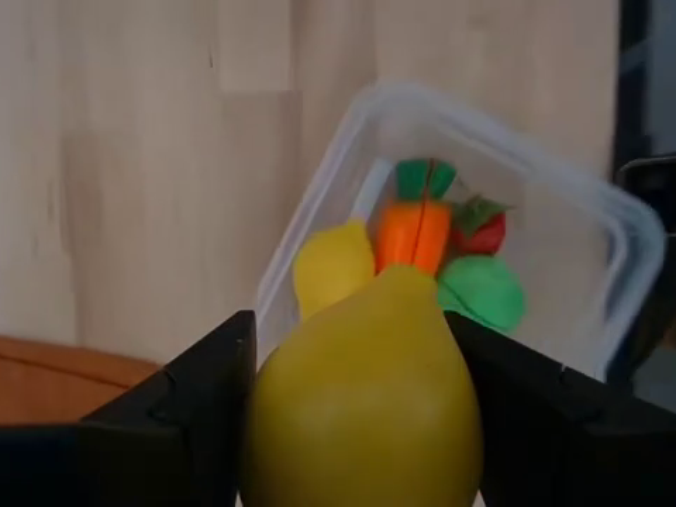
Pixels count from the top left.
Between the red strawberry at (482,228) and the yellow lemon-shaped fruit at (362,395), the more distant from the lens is the red strawberry.
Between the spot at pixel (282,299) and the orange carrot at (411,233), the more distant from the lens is the spot at pixel (282,299).
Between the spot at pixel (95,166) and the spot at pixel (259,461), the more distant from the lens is the spot at pixel (95,166).
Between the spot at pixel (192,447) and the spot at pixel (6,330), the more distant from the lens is the spot at pixel (6,330).
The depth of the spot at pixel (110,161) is 0.259 m.
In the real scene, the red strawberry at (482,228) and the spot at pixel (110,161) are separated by 0.216 m, point to point.
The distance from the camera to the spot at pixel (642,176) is 0.278 m.
